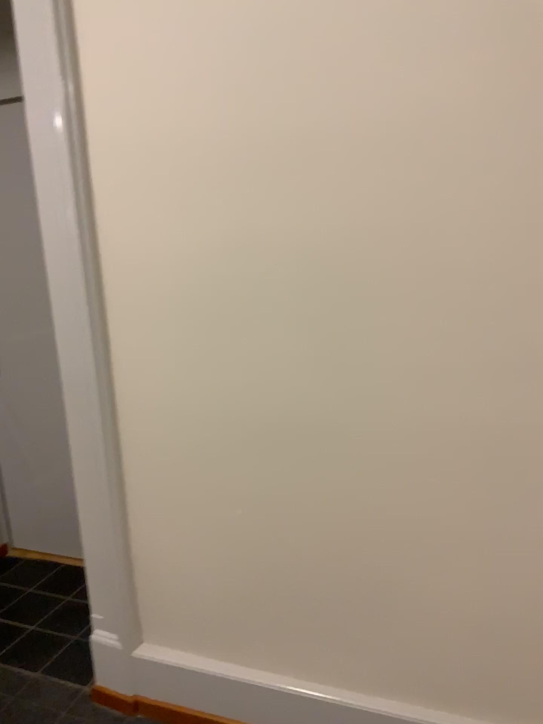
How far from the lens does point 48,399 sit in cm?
264

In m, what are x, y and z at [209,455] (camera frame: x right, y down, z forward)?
(-0.16, 0.27, 1.60)

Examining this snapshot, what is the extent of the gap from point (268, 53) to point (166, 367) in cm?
80

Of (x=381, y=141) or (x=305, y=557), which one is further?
(x=305, y=557)

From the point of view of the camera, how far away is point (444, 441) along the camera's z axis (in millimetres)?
1367

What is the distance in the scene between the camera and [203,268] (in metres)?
1.50

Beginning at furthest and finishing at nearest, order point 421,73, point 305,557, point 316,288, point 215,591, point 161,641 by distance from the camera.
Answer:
point 161,641 > point 215,591 > point 305,557 > point 316,288 > point 421,73

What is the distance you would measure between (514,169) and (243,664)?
4.79 ft

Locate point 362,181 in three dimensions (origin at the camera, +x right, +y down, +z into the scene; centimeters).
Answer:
(20, -38, 132)

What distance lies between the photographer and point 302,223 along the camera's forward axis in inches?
54.4

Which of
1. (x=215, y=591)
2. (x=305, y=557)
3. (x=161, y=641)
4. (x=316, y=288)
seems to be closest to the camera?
(x=316, y=288)

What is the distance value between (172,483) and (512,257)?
1049 millimetres

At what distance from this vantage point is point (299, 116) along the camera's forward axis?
4.38ft

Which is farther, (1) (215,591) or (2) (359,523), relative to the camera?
(1) (215,591)

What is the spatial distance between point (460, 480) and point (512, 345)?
333 mm

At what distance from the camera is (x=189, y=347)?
1561 millimetres

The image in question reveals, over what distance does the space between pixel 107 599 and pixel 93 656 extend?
0.23 metres

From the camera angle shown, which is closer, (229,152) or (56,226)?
(229,152)

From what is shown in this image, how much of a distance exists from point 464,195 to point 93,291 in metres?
0.97

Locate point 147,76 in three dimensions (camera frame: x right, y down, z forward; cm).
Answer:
(-30, -67, 145)

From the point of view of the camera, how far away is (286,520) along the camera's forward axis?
1.56 m

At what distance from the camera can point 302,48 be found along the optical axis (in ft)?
4.27

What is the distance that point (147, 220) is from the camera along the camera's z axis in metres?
1.53
